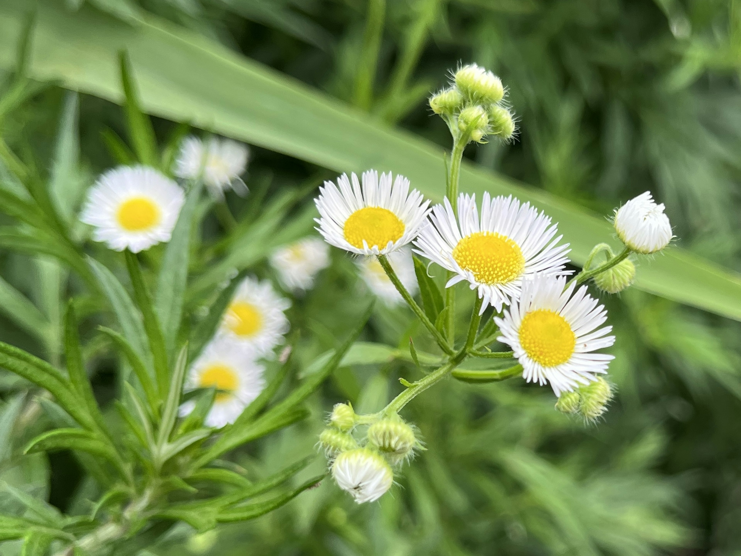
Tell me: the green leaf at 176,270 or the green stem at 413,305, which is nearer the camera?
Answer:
The green stem
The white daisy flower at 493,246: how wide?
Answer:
Roughly 0.6 in
